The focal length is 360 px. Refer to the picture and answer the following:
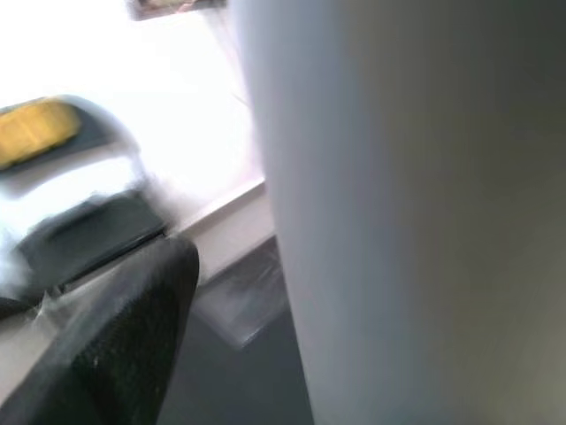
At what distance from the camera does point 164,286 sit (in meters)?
0.08

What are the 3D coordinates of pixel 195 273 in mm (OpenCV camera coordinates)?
(-21, 15, 86)

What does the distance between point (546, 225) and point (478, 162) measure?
0.01m

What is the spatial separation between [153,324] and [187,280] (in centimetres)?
1.4

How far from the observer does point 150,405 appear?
2.58 inches

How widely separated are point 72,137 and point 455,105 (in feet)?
3.10

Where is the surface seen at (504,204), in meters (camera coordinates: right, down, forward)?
(0.026, -0.001, 0.042)

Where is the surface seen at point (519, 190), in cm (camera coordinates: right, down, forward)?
(2.7, -0.2, 4.0)

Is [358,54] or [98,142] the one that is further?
[98,142]

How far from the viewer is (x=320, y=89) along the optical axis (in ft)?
0.14

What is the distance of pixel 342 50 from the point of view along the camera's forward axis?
3.9cm

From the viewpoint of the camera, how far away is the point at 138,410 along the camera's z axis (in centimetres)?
6.3

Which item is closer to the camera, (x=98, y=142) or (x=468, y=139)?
(x=468, y=139)

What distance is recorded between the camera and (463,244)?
47mm

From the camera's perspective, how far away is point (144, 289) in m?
0.07

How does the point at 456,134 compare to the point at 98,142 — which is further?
the point at 98,142

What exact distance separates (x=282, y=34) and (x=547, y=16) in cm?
2.6

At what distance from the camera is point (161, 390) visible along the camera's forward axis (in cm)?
6.8

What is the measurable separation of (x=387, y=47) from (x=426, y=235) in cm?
2.4

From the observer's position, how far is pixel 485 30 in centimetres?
3.3
